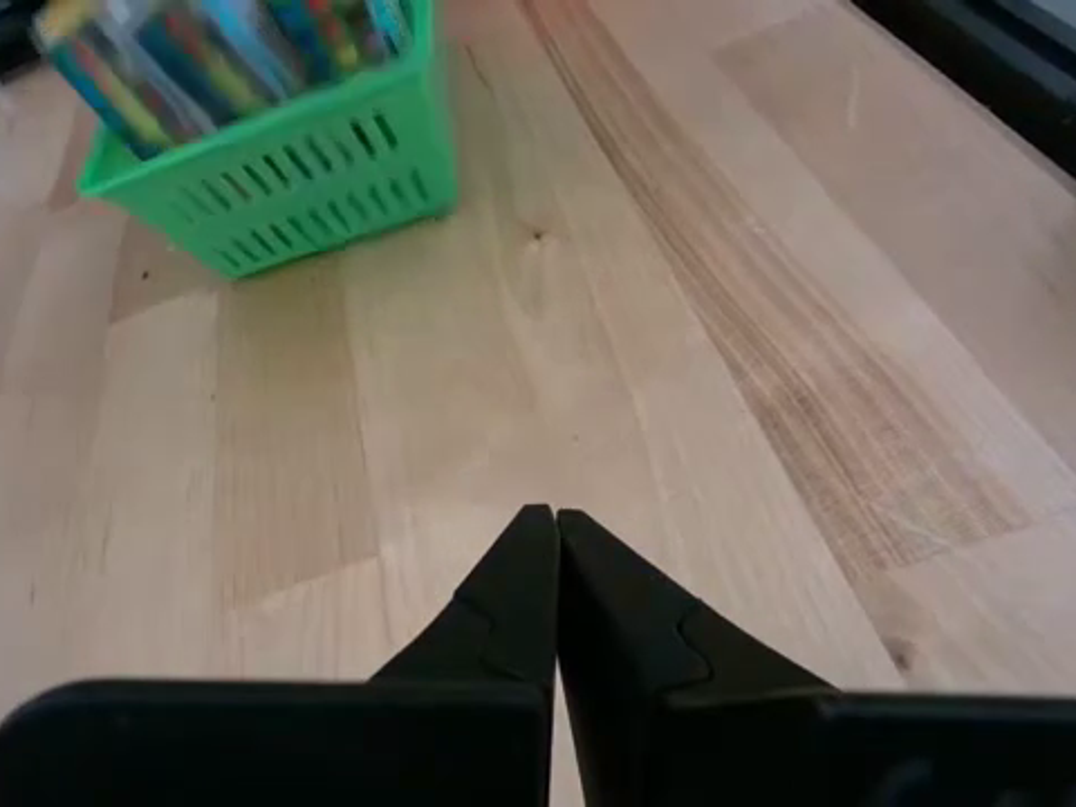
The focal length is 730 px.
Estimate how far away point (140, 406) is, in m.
0.232
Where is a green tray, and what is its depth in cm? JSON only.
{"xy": [323, 171], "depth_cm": 21.7}
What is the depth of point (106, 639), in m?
0.185
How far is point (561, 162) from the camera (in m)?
0.235
